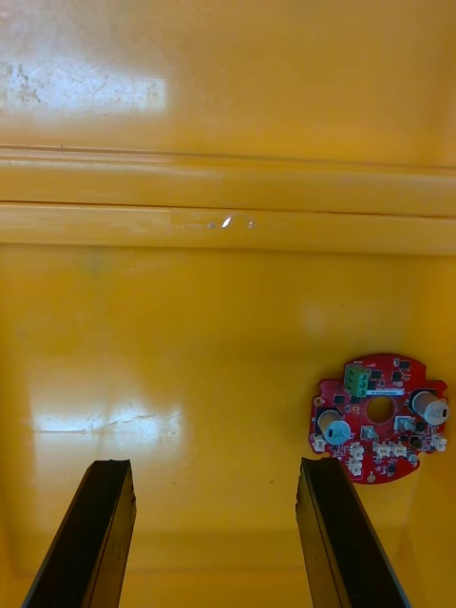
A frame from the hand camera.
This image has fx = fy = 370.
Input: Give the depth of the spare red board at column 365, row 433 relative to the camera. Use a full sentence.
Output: The range from the camera to the spare red board at column 365, row 433 is 242 mm.
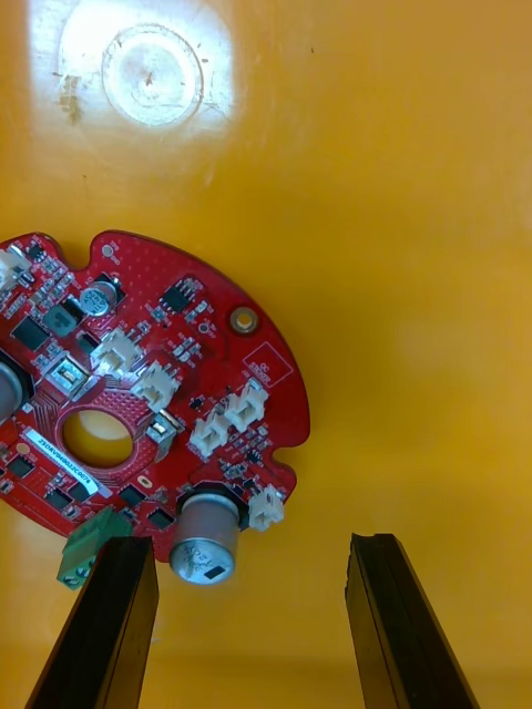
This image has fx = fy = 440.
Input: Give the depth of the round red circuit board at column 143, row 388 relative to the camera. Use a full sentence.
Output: The range from the camera to the round red circuit board at column 143, row 388 is 94 mm.
